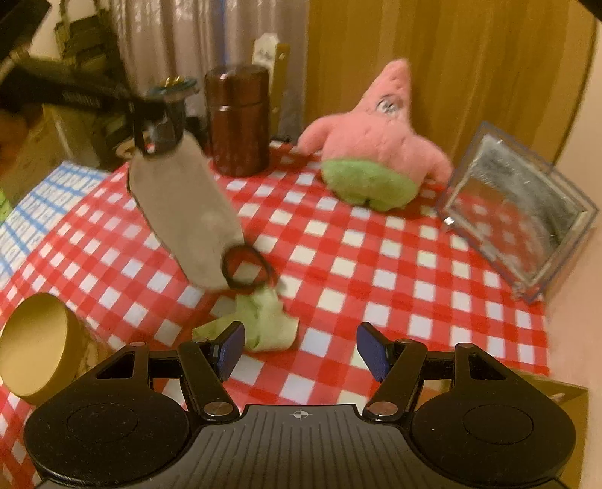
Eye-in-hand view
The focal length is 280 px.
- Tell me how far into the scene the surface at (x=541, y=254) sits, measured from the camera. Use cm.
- Around 28.1 cm
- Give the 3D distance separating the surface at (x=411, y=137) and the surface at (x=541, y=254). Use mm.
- Around 252 mm
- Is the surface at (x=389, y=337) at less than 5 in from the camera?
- No
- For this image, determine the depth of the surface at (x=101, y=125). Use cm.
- Around 153.9 cm
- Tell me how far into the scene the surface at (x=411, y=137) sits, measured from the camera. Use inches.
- Around 14.1 in
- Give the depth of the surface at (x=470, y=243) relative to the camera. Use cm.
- Around 38.0 cm
